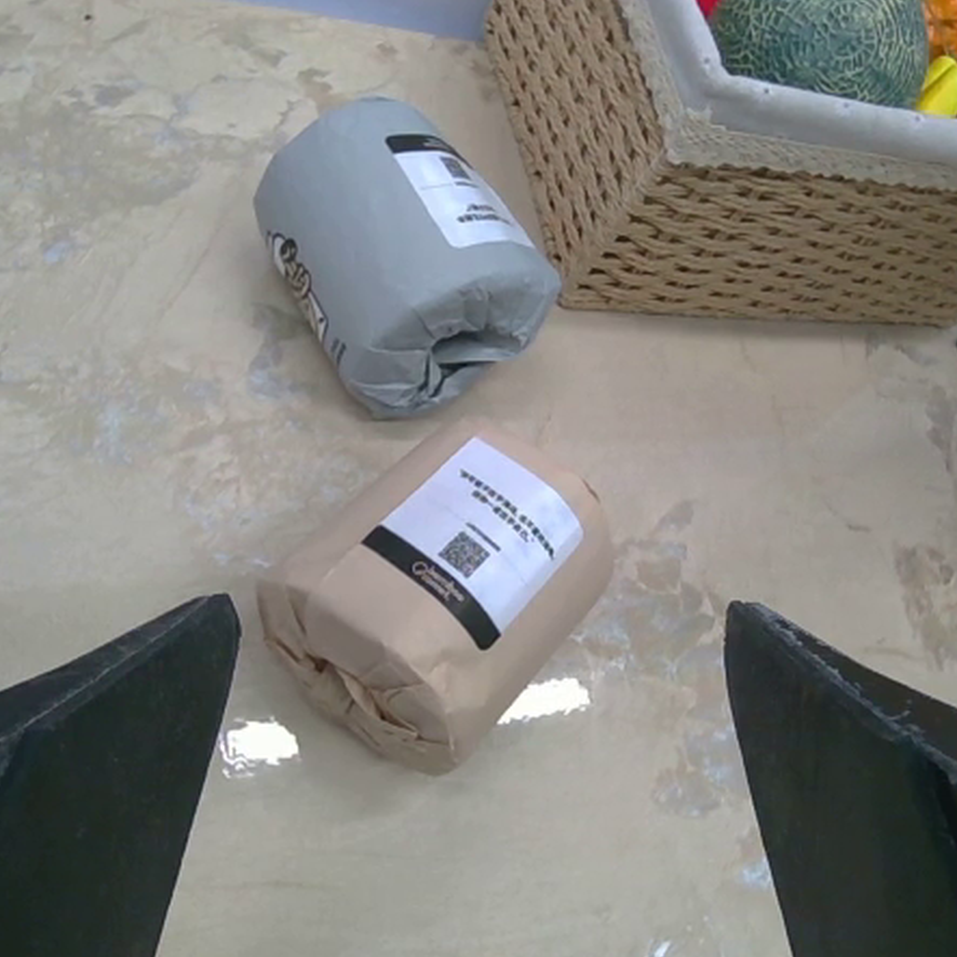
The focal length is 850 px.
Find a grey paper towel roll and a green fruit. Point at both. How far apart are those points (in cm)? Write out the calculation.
Grey paper towel roll: at (420, 284), depth ≈ 36.6 cm
Green fruit: at (828, 24), depth ≈ 40.5 cm
Gap in the image plane ≈ 23.6 cm
Depth gap = 40.5 - 36.6 = 3.9 cm
Straight-line distance = √(gap in the image plane² + depth gap²) = √(23.6² + 3.9²) = 23.9 cm
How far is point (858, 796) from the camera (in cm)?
9.2
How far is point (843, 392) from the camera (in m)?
0.581
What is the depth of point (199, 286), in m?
0.435
